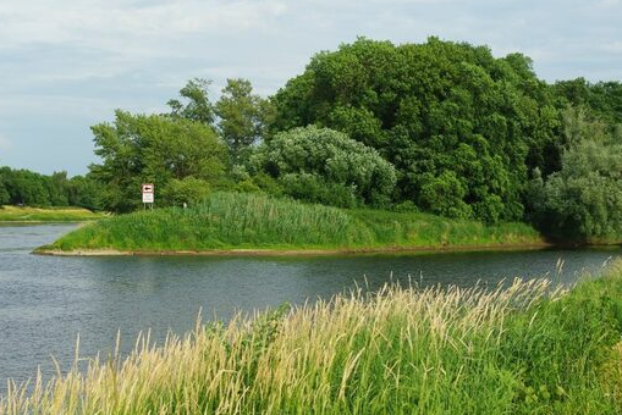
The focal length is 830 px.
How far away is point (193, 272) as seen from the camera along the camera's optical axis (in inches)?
1404

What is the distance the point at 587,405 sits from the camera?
9451mm

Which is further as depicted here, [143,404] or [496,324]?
[496,324]

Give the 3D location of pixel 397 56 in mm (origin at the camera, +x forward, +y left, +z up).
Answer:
(59586, -6283, 10935)

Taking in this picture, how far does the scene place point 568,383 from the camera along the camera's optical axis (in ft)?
33.6

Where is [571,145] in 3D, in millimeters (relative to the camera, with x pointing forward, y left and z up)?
(61922, -19766, 4686)

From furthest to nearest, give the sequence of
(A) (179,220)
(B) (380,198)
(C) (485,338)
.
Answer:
1. (B) (380,198)
2. (A) (179,220)
3. (C) (485,338)

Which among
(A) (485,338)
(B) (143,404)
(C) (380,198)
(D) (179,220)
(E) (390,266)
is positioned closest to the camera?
(B) (143,404)

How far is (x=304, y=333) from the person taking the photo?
10.3 metres

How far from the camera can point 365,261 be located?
1682 inches

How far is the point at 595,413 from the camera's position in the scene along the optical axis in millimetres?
9332

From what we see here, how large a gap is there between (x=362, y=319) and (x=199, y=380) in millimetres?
2504

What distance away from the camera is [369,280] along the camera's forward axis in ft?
107

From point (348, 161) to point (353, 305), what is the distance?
4307 cm

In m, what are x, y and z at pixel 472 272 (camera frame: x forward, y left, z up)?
(36.23, -7.11, -2.88)

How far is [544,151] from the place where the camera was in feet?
215

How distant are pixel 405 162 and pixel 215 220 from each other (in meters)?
16.5

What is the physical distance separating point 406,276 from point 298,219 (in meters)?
15.2

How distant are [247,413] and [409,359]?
94.3 inches

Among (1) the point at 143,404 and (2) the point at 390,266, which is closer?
(1) the point at 143,404

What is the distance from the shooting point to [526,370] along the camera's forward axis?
10.3 metres

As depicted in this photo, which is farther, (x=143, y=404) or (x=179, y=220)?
(x=179, y=220)

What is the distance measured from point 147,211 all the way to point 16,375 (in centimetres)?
3267
